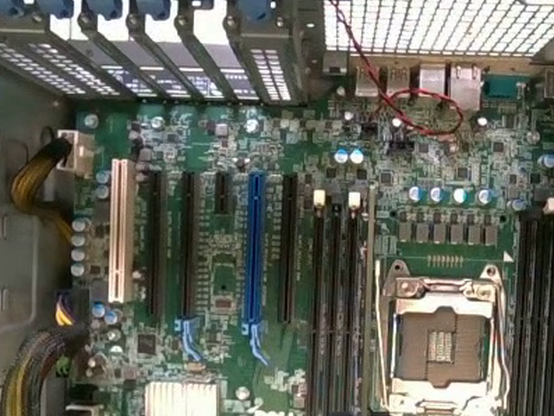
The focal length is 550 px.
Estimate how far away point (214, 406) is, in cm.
33.7
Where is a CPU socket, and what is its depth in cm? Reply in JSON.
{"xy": [438, 321], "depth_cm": 33.3}
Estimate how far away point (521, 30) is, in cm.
25.5
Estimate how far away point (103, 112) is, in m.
0.338
